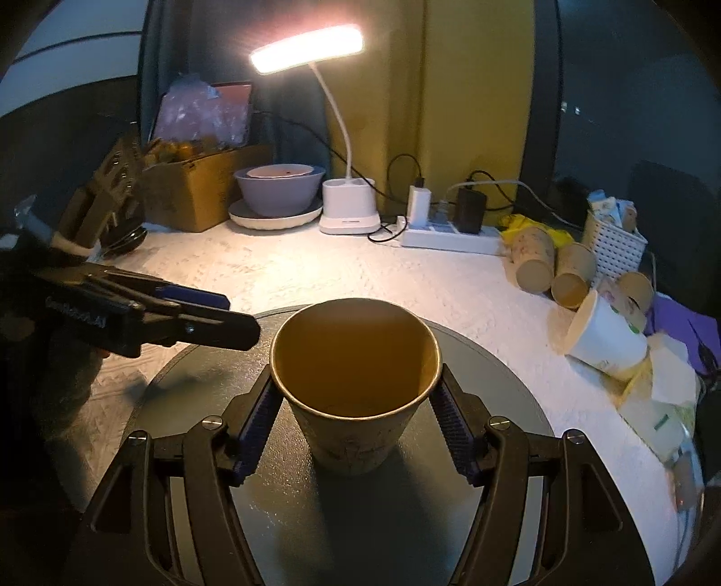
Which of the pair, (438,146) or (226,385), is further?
(438,146)

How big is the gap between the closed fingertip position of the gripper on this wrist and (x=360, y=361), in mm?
14

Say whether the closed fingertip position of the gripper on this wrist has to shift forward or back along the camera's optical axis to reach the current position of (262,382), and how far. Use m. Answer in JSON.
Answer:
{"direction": "back", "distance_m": 0.033}

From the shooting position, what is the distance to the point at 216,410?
0.530 ft

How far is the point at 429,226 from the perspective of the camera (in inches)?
16.16

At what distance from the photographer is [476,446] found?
0.222 feet

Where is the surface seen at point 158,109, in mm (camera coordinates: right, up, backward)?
(-434, 404, -381)

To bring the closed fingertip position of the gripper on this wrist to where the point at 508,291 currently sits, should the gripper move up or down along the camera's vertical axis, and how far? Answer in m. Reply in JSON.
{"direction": "up", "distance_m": 0.041}

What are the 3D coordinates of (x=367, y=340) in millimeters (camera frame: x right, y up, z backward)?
(5, -23, -137)

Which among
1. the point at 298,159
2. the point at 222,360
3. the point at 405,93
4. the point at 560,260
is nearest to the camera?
the point at 222,360

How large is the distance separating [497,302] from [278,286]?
0.252 metres

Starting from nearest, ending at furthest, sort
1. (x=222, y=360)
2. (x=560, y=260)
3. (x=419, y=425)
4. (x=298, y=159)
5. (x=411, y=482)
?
1. (x=411, y=482)
2. (x=419, y=425)
3. (x=222, y=360)
4. (x=560, y=260)
5. (x=298, y=159)

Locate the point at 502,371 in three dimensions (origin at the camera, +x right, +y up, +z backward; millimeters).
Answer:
(122, -64, -204)

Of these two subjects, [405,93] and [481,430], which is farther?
[405,93]

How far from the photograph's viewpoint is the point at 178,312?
0.457ft

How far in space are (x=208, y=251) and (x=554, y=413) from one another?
0.457m

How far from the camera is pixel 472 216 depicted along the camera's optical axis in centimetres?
39.3

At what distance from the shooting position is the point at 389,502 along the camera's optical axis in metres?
0.121

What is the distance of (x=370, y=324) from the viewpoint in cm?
13.3

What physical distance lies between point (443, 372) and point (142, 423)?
8.11 inches

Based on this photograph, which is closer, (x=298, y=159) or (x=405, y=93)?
(x=405, y=93)

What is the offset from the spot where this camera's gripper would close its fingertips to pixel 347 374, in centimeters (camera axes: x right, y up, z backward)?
(-0.7, -0.7, -1.8)

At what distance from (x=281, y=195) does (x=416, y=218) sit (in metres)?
0.217

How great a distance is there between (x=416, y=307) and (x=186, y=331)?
8.54 inches

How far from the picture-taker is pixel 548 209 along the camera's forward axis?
0.395 meters

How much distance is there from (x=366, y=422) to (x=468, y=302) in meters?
0.245

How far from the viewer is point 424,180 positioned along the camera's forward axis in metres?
0.419
